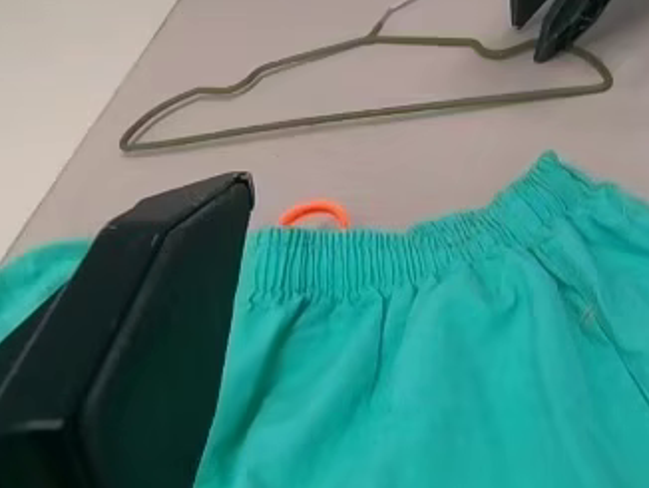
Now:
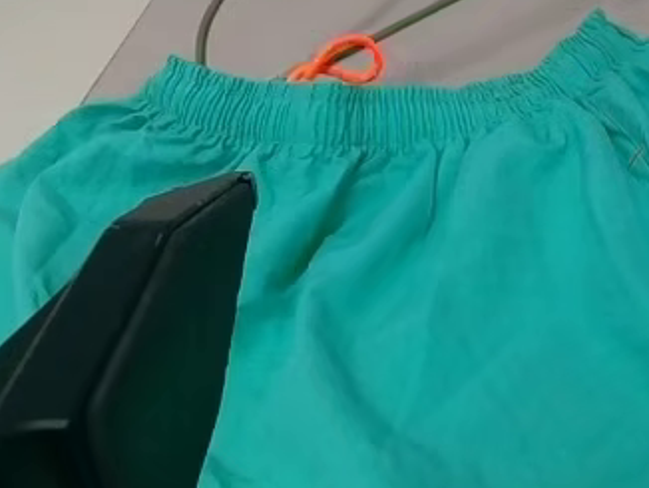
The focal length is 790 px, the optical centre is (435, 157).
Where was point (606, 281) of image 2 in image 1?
[555, 459]
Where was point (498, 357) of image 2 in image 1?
out of view
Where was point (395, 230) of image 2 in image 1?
[339, 394]
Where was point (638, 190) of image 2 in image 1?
[588, 352]
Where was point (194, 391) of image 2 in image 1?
on the gripper
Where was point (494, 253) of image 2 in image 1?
[441, 424]
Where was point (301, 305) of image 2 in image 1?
[238, 485]
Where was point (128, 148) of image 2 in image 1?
hidden
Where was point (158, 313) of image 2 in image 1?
on the gripper
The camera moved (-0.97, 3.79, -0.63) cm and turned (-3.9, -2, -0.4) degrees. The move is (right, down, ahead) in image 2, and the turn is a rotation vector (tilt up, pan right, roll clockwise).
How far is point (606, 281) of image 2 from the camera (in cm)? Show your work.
Match in image 1: (555, 459)
Lens distortion: small
With the camera's turn undone = (555, 459) rotated by (3.9, 2, 0.4) degrees = (578, 401)
Disparity in y = 401 − 281 = 120 px
Pixels from centre = 401 − 157 = 244 px
Depth = (focal length × move down − pixels from centre × move ahead) / disparity = (790 × 3.79 − 244 × (-0.63)) / 120 = (2994.1 − (-153.72)) / 120 = 3147.82 / 120 = 26.2 cm
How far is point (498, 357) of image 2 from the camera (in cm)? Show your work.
Match in image 1: out of view, so can't triangulate
Depth ≈ 24.7 cm
